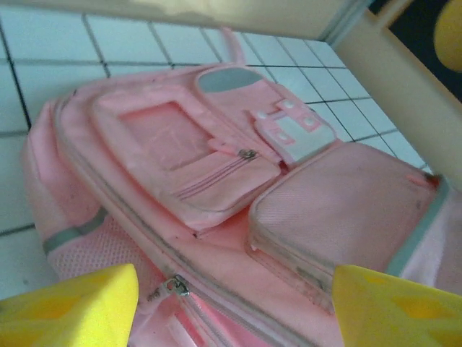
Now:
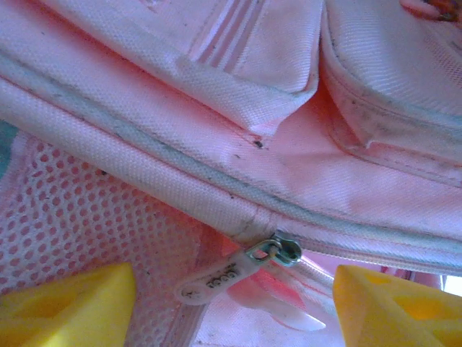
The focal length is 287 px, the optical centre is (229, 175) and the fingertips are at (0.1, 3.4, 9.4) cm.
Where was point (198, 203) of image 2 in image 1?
[148, 251]
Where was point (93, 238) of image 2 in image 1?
[114, 262]
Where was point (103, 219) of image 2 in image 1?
[120, 254]
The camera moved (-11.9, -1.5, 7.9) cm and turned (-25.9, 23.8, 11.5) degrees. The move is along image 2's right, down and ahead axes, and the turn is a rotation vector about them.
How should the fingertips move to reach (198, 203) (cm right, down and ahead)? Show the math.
In image 1: (148, 251)
Lens distortion: small
Without the rotation = (148, 251) rotated by (25.9, -23.8, -11.5) degrees = (5, 151)
Disparity in x = 5 - 198 = -193 px
Pixels from centre = 5 - 229 = -224 px
Depth = (focal length * move right - pixels from centre * move ahead) / disparity = (287 * (-11.9) - (-224) * 7.9) / (-193) = (-3415.3 - (-1769.6)) / (-193) = -1645.7 / (-193) = 8.5 cm
Right of the camera = (x - centre x) * depth / focal length = (198 - 229) * 8.5 / 287 = -0.9 cm
Down from the camera = (y - centre y) * depth / focal length = (203 - 175) * 8.5 / 287 = 0.8 cm
From the fingertips = (right, down, depth) - fingertips = (-0.9, 0.8, 8.5) - (0.1, 3.4, 9.4) = (-1.0, -2.6, -0.9) cm
Between the fingers? no
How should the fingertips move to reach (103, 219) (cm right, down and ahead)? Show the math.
In image 1: (120, 254)
Lens distortion: small
Without the rotation = (120, 254) rotated by (25.9, -23.8, -11.5) degrees = (-34, 163)
Disparity in x = -34 - 103 = -137 px
Pixels from centre = -34 - 229 = -263 px
Depth = (focal length * move right - pixels from centre * move ahead) / disparity = (287 * (-11.9) - (-263) * 7.9) / (-137) = (-3415.3 - (-2077.7)) / (-137) = -1337.6 / (-137) = 9.8 cm
Right of the camera = (x - centre x) * depth / focal length = (103 - 229) * 9.8 / 287 = -4.3 cm
Down from the camera = (y - centre y) * depth / focal length = (219 - 175) * 9.8 / 287 = 1.5 cm
From the fingertips = (right, down, depth) - fingertips = (-4.3, 1.5, 9.8) - (0.1, 3.4, 9.4) = (-4.4, -1.9, 0.4) cm
Between the fingers? maybe
